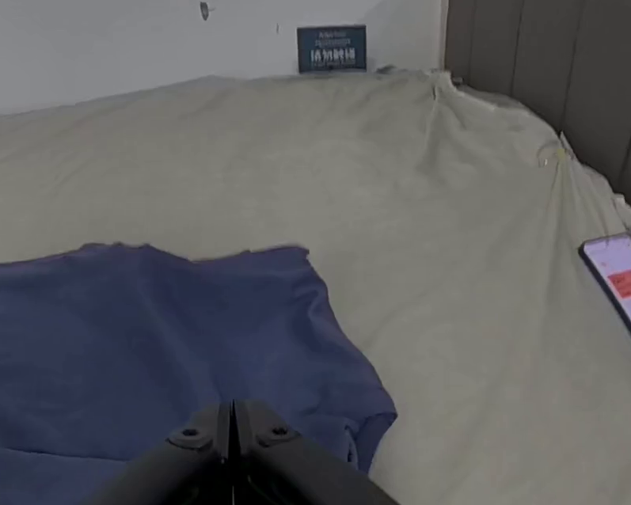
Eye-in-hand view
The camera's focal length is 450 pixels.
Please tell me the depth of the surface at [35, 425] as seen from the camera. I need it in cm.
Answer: About 28.2 centimeters
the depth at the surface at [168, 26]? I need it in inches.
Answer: About 36.8 inches
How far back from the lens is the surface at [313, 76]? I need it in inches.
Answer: About 38.7 inches
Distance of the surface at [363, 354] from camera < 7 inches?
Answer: No
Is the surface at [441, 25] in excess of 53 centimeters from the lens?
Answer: Yes
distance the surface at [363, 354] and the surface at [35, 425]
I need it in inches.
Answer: About 10.4 inches
